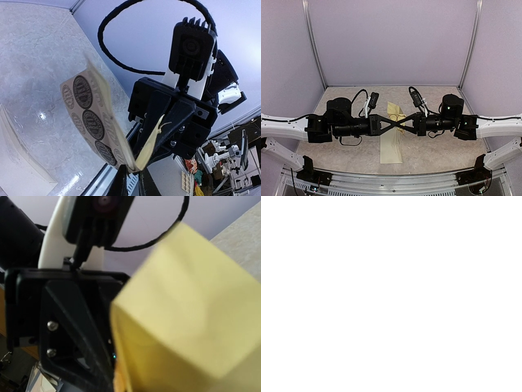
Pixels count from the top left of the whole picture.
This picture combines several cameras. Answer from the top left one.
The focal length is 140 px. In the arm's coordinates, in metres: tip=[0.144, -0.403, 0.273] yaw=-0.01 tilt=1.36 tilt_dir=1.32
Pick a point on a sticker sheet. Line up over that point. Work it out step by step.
Sticker sheet: pixel (88, 118)
Spot straight below the gripper: (37, 185)
Gap right in the image ≈ -0.033 m (measured in the arm's xy plane; from this camera angle, the point appears right of the landing spot)
Gap up in the image ≈ 0.037 m
Image right, in the arm's axes = (cos(yaw), sin(yaw)) = (cos(-0.01), sin(-0.01)) = (1.000, -0.010)
Image up, in the arm's axes = (-sin(yaw), cos(yaw)) = (0.010, 1.000)
Move = gap right · image right + gap up · image up = -0.033 · (1.000, -0.010) + 0.037 · (0.010, 1.000) = (-0.033, 0.037) m
New position = tip + move = (0.144, -0.403) + (-0.033, 0.037) = (0.111, -0.366) m
Length of the move = √((-0.033)² + 0.037²) = 0.050 m
Lined up before moving (within 0.02 m)? 0.050 ≥ 0.02, so no
